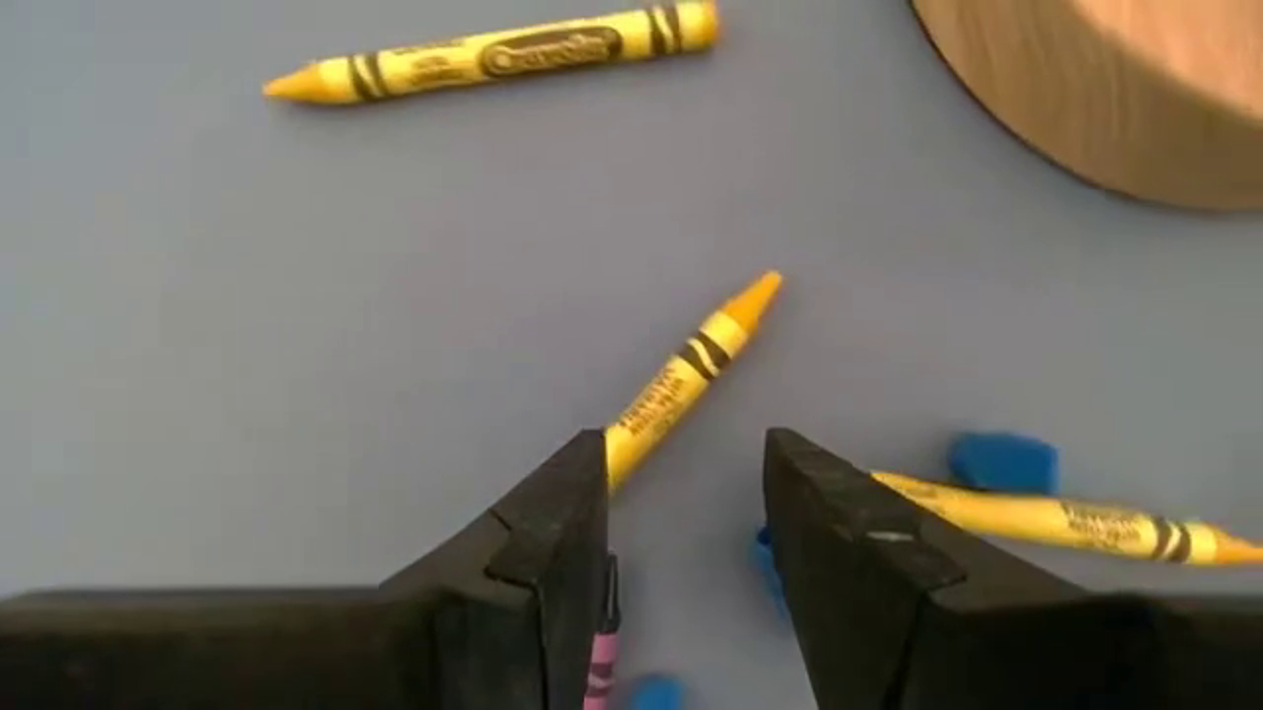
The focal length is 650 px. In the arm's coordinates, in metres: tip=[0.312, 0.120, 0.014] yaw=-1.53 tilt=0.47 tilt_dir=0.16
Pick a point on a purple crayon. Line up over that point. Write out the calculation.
Purple crayon: pixel (616, 618)
Where the gripper would land: (687, 454)
Gap right in the image: about -0.013 m
Gap up in the image: about -0.030 m
Image right, in the arm's axes = (cos(yaw), sin(yaw)) = (cos(-1.53), sin(-1.53)) = (0.041, -0.999)
Image up, in the arm's axes = (-sin(yaw), cos(yaw)) = (0.999, 0.041)
Move = gap right * image right + gap up * image up = -0.013 * (0.041, -0.999) + (-0.030) * (0.999, 0.041) = (-0.031, 0.012) m
New position = tip + move = (0.312, 0.120) + (-0.031, 0.012) = (0.281, 0.132) m
Distance to move = sqrt((-0.031)^2 + 0.012^2) = 0.033 m
Lined up before the move (within 0.02 m)? 0.033 >= 0.02, so no
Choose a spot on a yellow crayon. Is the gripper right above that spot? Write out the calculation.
Yellow crayon: pixel (494, 56)
Where the gripper would land: (687, 454)
Gap right in the image: about -0.039 m
Gap up in the image: about 0.079 m
Image right, in the arm's axes = (cos(yaw), sin(yaw)) = (cos(-1.53), sin(-1.53)) = (0.041, -0.999)
Image up, in the arm's axes = (-sin(yaw), cos(yaw)) = (0.999, 0.041)
Move = gap right * image right + gap up * image up = -0.039 * (0.041, -0.999) + 0.079 * (0.999, 0.041) = (0.077, 0.042) m
New position = tip + move = (0.312, 0.120) + (0.077, 0.042) = (0.389, 0.162) m
Distance to move = sqrt(0.077^2 + 0.042^2) = 0.088 m
Lined up (within 0.02 m)? 0.088 >= 0.02, so no
